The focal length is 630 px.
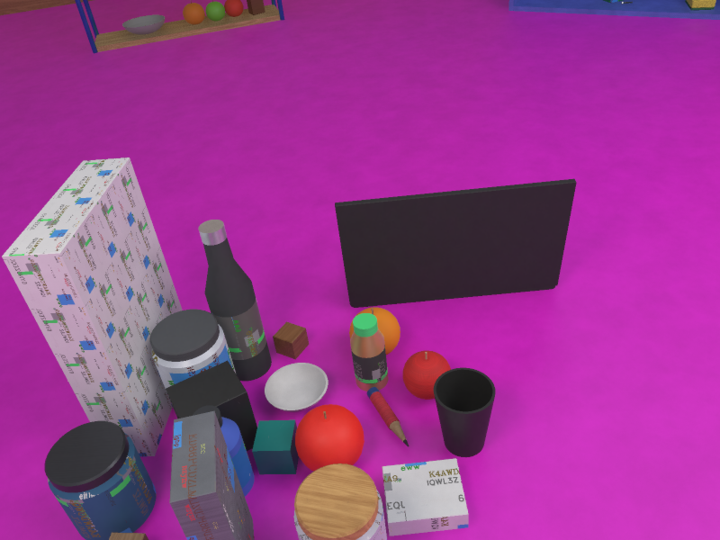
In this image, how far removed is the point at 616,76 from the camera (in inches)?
62.24

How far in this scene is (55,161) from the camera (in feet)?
4.920

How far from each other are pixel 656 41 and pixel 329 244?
1.241m

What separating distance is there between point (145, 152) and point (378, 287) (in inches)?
32.85

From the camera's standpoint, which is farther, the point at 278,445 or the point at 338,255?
the point at 338,255

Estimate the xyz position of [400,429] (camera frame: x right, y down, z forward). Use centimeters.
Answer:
(4.8, 19.0, 75.0)

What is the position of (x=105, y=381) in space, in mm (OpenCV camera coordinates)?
(-279, 122, 691)

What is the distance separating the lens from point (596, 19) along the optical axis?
1.966m

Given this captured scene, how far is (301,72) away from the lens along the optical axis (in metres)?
1.836

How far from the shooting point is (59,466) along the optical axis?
63.8 centimetres

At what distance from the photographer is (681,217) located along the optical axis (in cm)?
106.6

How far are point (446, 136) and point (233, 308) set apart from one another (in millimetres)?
793

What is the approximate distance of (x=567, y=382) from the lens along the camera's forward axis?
2.626 ft

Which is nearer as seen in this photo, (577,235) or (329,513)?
(329,513)

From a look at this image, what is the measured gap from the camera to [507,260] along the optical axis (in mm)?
900

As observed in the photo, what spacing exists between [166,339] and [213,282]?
87 millimetres

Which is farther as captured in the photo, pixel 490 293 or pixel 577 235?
pixel 577 235
